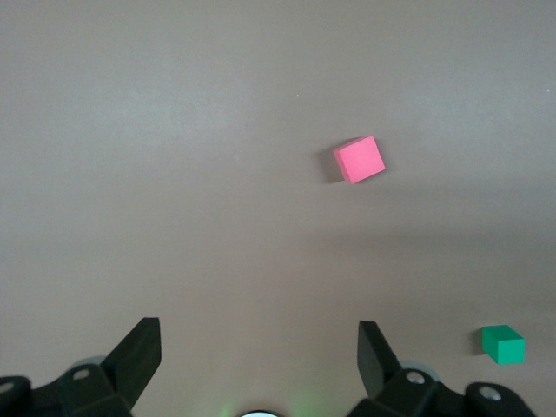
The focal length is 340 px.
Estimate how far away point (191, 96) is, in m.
0.583
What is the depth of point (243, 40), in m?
0.565
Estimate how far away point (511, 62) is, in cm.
57.1
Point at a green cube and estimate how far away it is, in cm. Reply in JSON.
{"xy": [502, 343], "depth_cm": 61.8}
